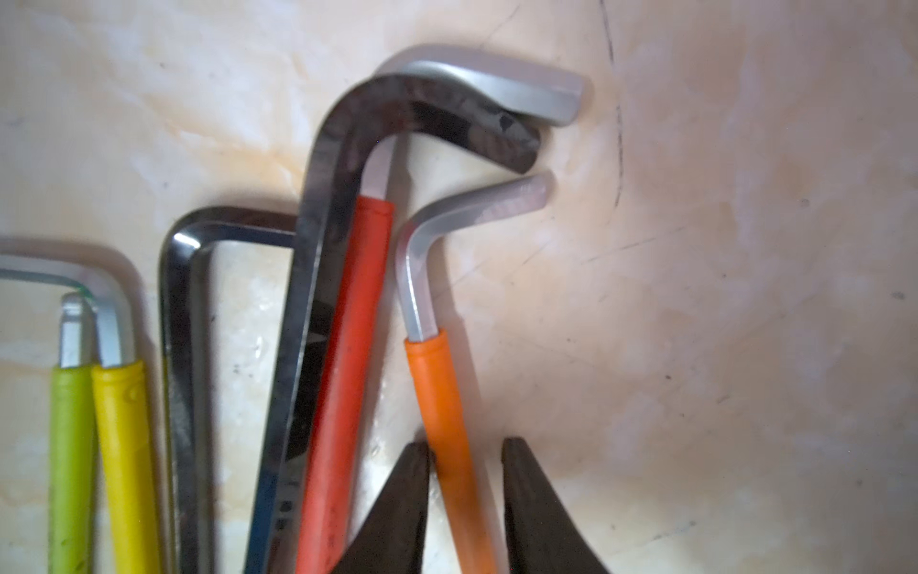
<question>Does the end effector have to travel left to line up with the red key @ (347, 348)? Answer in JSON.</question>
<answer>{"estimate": true}</answer>
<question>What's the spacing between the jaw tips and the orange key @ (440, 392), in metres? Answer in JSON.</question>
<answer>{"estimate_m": 0.028}</answer>
